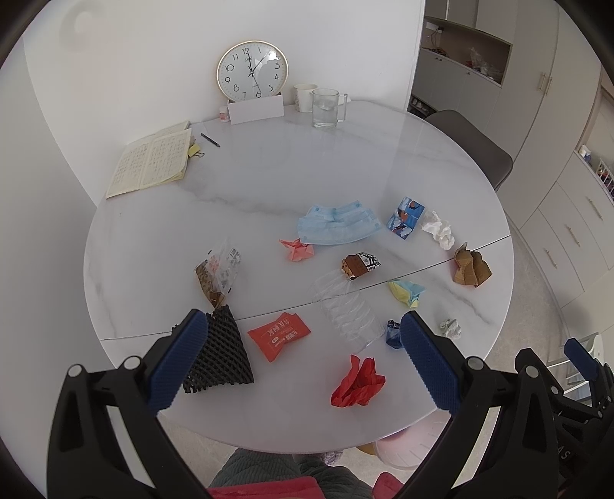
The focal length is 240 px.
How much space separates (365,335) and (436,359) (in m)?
0.284

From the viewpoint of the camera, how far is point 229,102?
2.350 feet

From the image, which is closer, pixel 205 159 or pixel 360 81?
pixel 205 159

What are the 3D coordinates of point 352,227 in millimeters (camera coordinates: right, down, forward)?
(96, -44, 447)

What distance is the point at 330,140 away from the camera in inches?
25.32

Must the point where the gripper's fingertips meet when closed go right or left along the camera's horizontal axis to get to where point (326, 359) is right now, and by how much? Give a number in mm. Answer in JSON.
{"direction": "right", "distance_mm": 36}

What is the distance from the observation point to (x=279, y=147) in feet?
2.050

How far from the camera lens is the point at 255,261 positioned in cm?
41.8

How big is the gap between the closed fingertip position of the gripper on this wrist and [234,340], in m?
0.230

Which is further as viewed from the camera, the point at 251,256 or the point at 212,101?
the point at 212,101

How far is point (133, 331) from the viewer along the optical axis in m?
0.334

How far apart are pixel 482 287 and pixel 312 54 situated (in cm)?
91.4

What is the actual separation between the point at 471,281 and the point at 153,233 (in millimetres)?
676

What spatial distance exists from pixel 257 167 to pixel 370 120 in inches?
18.59

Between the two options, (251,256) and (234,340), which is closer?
(234,340)

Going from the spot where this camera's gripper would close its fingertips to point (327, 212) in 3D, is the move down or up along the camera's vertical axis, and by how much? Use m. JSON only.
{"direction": "up", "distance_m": 0.102}

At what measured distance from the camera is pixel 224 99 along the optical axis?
725mm

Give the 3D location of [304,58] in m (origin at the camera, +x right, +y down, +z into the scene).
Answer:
(0.008, -0.711, 0.668)

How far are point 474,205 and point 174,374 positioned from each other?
2.246 ft

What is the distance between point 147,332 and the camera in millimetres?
336

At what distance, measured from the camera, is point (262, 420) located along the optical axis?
269mm

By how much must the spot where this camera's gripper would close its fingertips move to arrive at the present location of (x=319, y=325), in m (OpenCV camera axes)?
(0.026, 0.082, 0.221)

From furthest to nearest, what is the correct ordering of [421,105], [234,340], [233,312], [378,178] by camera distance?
[421,105] → [378,178] → [233,312] → [234,340]

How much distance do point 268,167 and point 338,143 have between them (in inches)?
8.90

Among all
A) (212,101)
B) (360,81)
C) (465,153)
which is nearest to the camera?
(465,153)

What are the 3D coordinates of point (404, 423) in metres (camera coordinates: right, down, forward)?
(0.151, 0.259, 0.256)

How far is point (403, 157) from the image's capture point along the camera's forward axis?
0.605 m
